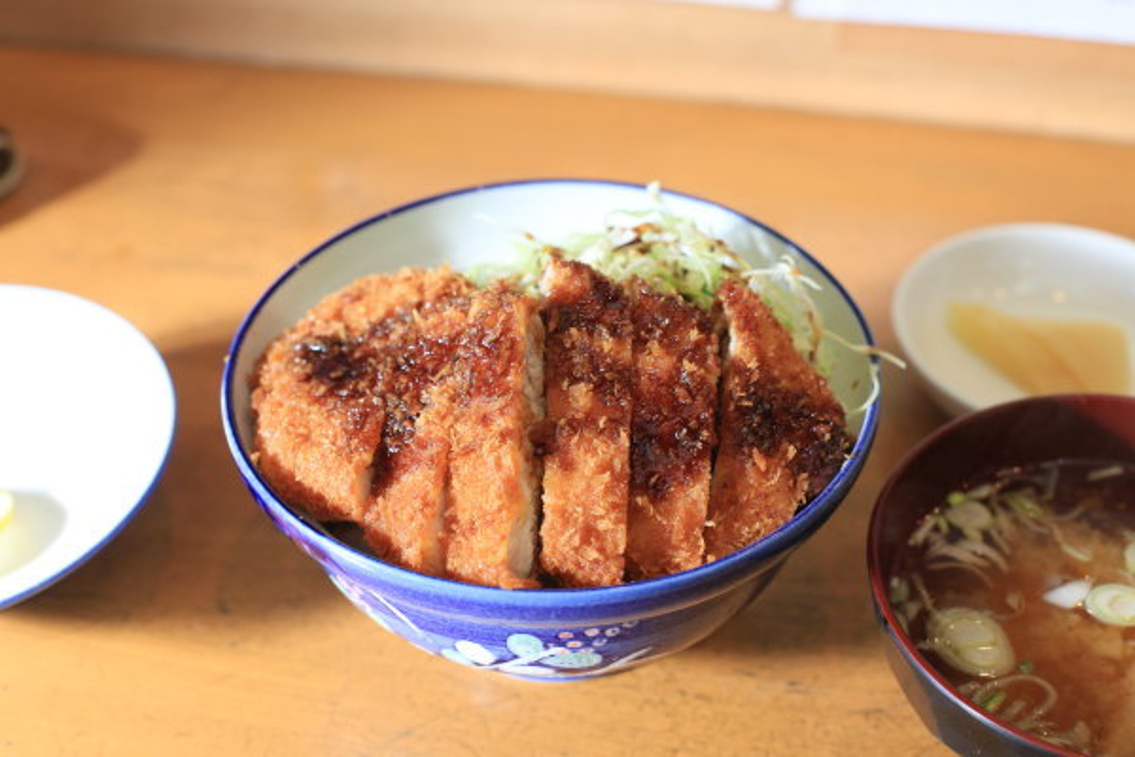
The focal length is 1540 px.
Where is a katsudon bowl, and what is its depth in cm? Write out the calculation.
Position in the image: (540, 612)
Edge pixels: (244, 322), (801, 544)
Size in pixels = sqrt((801 - 244)^2 + (544 - 322)^2) = 600 px
Physical size: about 15.3 cm
Depth = focal length * physical size / size in pixels = 1540 * 15.3 / 600 = 39.3 cm
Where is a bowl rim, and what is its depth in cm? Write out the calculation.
Position in the image: (555, 598)
Edge pixels: (226, 400), (850, 485)
Size in pixels = sqrt((850 - 226)^2 + (485 - 400)^2) = 630 px
Physical size: about 15.1 cm
Depth = focal length * physical size / size in pixels = 1540 * 15.1 / 630 = 36.9 cm
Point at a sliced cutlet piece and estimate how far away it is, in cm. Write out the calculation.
Position in the image: (585, 426)
Edge pixels: (581, 264), (585, 585)
Size in pixels = sqrt((585 - 581)^2 + (585 - 264)^2) = 321 px
Physical size: about 8.1 cm
Depth = focal length * physical size / size in pixels = 1540 * 8.1 / 321 = 38.9 cm
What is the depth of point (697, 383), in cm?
40.0
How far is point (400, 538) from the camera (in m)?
0.383
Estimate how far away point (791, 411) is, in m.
0.404
